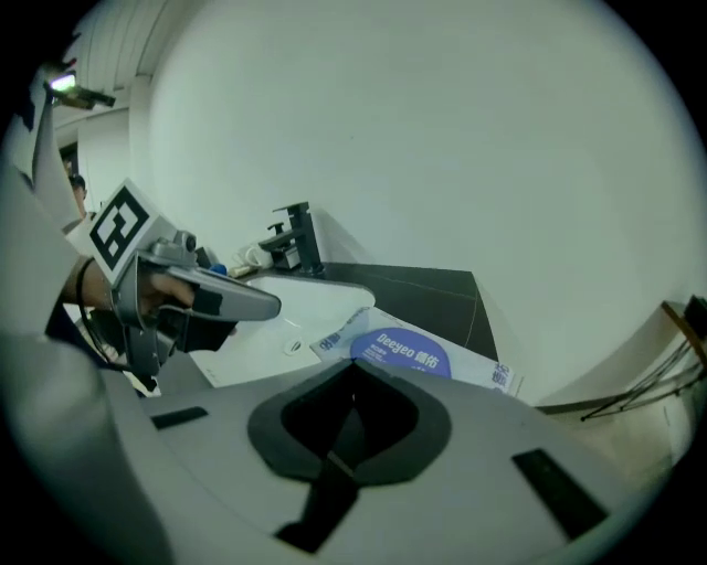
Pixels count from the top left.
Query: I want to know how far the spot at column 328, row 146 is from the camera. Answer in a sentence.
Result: From the viewpoint of this photo, the spot at column 328, row 146 is 32.0 centimetres away.
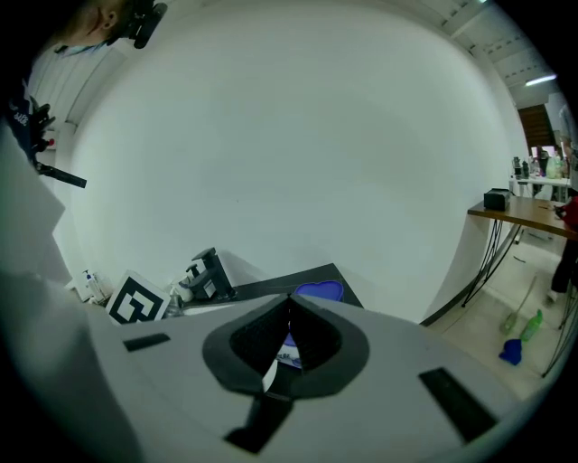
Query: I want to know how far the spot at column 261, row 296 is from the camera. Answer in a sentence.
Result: From the viewpoint of this photo, the spot at column 261, row 296 is 40.4 centimetres away.
